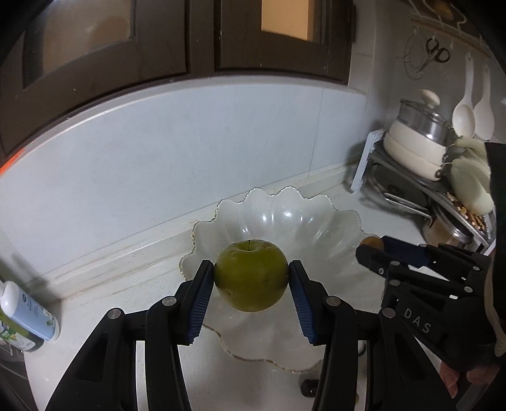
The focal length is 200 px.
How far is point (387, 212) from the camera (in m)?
0.411
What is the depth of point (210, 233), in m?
0.283
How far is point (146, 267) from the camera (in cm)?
29.2
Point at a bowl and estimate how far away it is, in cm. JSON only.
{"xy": [317, 234], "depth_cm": 32.7}
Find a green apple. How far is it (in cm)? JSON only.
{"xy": [250, 268], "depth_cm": 10.3}
